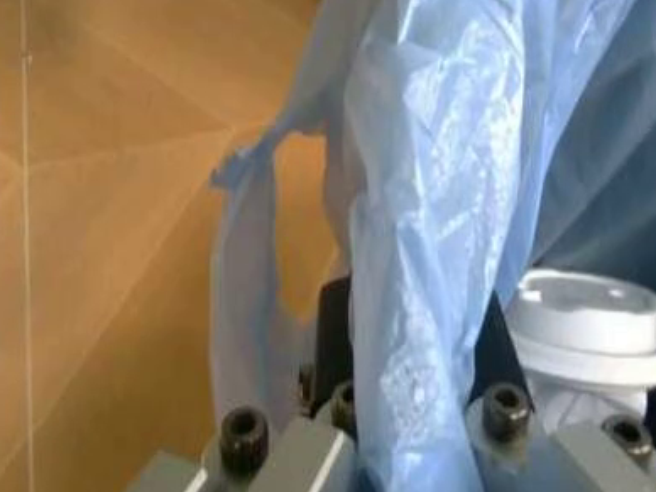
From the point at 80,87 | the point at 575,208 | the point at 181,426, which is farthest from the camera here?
the point at 80,87

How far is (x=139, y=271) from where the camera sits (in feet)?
1.66

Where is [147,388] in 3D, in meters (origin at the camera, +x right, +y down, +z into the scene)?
(-0.151, 0.090, 0.465)

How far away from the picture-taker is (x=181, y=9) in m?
0.64

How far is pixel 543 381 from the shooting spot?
210 mm

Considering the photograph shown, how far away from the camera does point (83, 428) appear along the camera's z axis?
1.468ft

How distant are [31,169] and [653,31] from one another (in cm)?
53.5

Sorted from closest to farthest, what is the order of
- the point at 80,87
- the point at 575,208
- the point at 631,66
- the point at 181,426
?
the point at 631,66 < the point at 575,208 < the point at 181,426 < the point at 80,87

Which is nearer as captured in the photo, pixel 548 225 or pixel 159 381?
pixel 548 225

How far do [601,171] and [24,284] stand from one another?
0.47m

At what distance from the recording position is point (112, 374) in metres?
0.47

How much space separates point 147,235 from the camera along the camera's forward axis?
0.52 metres

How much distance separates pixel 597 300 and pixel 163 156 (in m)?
0.45

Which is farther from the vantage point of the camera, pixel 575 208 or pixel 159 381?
pixel 159 381

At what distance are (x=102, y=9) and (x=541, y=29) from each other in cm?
62.6

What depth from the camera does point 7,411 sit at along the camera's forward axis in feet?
1.47

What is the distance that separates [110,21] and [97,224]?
201 mm

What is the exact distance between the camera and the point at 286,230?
53.6cm

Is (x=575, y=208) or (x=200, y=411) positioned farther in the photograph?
(x=200, y=411)

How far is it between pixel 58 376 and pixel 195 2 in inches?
13.94

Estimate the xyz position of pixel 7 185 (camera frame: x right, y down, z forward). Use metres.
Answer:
(-0.301, -0.043, 0.529)

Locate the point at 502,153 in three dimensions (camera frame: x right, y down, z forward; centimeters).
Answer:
(3.2, -1.3, 10.0)

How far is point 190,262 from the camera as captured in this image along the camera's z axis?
515mm
